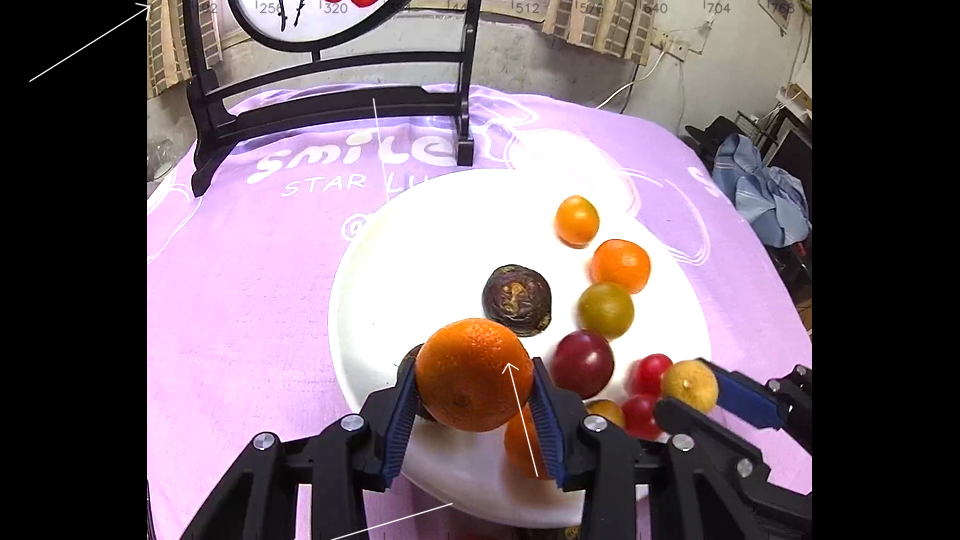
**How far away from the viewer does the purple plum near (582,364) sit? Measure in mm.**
The purple plum near (582,364) sits about 144 mm away.

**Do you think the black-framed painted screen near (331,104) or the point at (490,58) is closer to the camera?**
I'd say the black-framed painted screen near (331,104).

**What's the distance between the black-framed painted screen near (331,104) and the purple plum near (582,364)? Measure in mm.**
Roughly 370 mm.

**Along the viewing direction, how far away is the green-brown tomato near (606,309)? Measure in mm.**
I'd estimate 173 mm.

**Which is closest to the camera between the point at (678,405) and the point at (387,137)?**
Closer: the point at (678,405)

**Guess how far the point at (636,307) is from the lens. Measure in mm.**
It's about 216 mm away.

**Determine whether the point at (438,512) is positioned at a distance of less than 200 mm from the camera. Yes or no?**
yes

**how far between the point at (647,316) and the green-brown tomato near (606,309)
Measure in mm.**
~69 mm

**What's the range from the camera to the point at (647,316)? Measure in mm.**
It's roughly 211 mm from the lens.

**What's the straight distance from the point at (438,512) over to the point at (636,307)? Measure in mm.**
Estimated: 199 mm.

